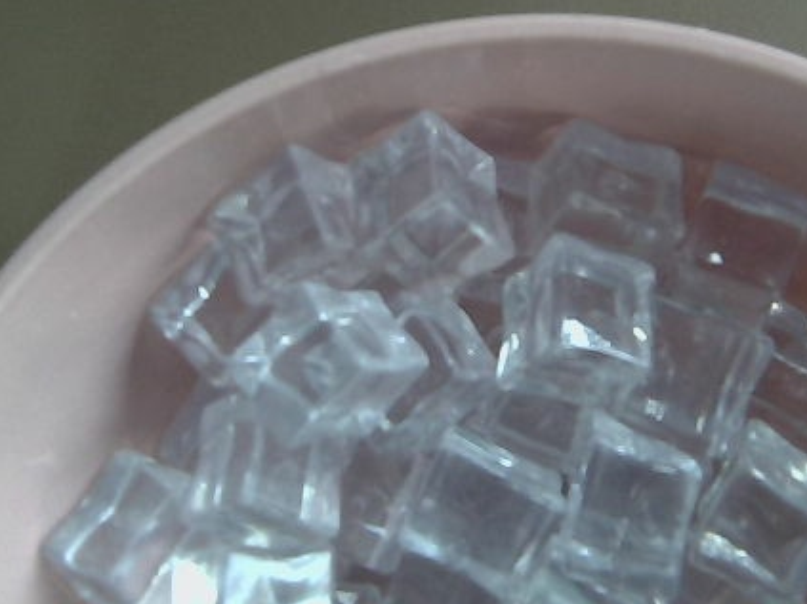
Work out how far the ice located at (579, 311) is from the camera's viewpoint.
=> Approximately 16.4 cm.
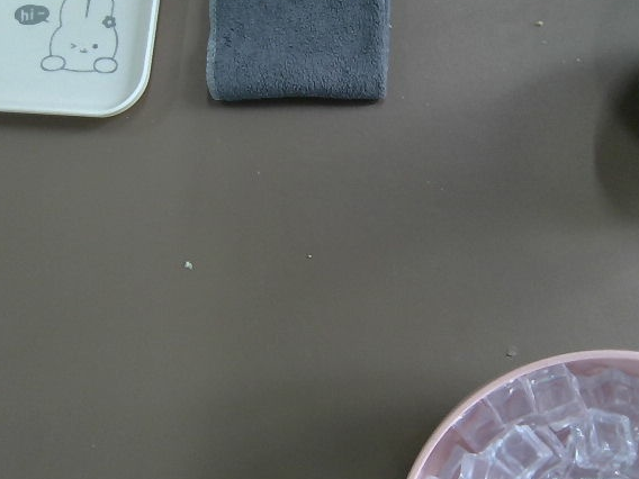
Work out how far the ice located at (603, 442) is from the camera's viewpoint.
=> Approximately 26.6 cm.
